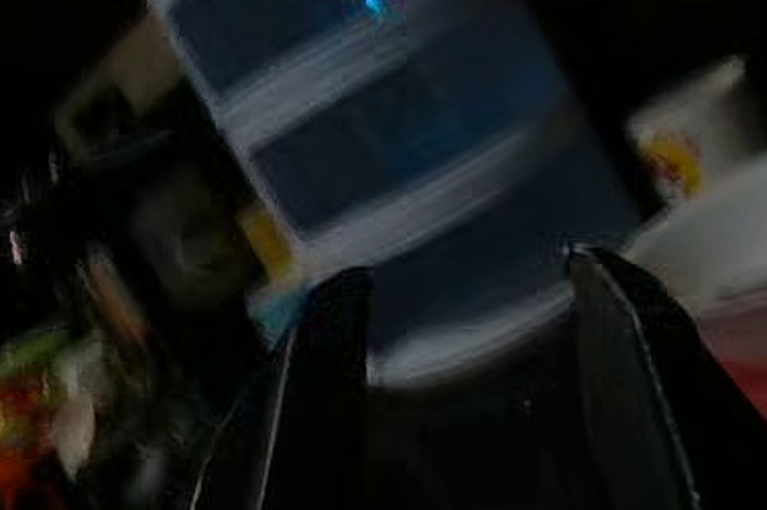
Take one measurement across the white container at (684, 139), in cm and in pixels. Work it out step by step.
Actual size ≈ 7.9 cm
Edge pixels: (646, 159), (755, 105)
Apparent size = √((755 − 646)² + (159 − 105)²) = 122 px
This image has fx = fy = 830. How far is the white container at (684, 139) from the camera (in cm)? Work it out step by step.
Depth = focal length × actual size ÷ apparent size = 830 × 7.9 ÷ 122 = 53.7 cm
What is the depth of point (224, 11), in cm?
53.1
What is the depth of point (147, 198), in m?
0.773
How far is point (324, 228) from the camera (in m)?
0.549
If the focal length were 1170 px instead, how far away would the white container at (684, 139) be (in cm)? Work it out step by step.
Depth = focal length × actual size ÷ apparent size = 1170 × 7.9 ÷ 122 = 75.8 cm
